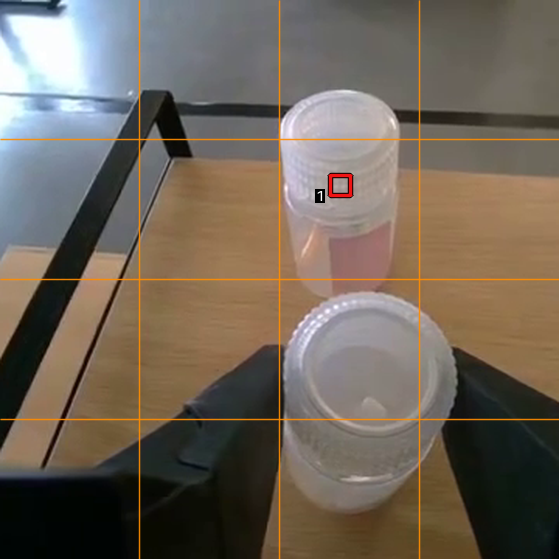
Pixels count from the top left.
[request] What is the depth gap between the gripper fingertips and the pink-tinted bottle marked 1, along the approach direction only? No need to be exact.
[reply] 0.03 m
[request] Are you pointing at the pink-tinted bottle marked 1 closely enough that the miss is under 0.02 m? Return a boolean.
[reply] False
